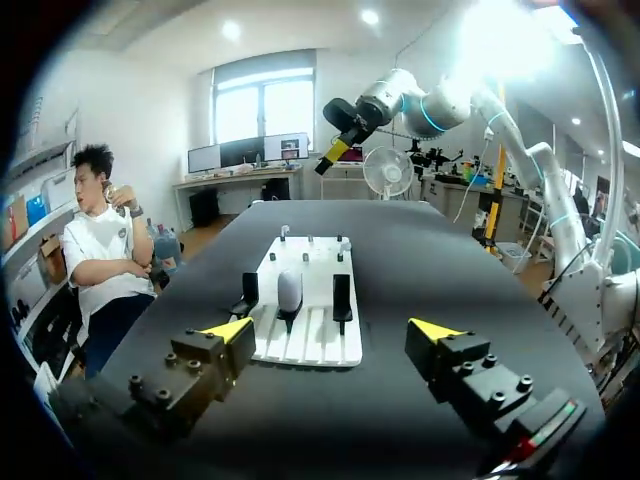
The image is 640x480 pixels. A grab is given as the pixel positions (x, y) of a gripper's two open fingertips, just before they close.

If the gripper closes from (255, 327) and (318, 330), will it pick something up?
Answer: No

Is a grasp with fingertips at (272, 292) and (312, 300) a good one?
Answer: Yes

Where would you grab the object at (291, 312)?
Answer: [[271, 298], [309, 300]]

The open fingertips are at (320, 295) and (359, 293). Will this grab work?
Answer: Yes

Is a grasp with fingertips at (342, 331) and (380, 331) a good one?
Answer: No

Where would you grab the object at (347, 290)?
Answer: [[324, 309], [359, 309]]

